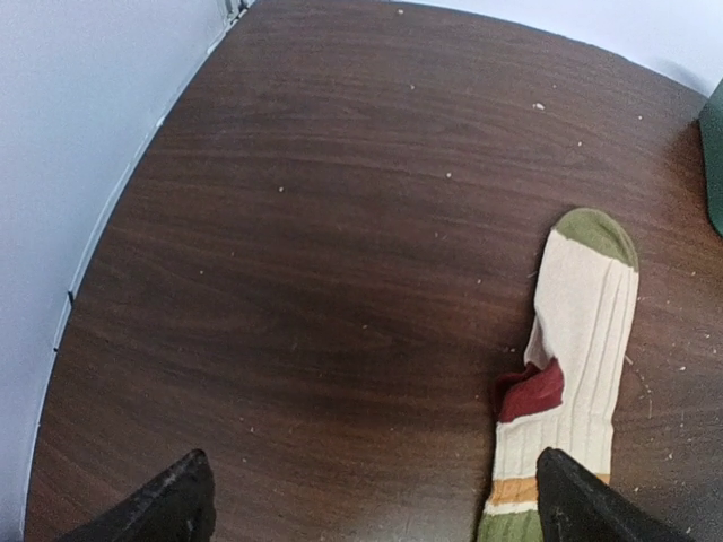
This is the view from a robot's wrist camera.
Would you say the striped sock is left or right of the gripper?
right
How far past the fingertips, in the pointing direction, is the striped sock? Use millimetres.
96
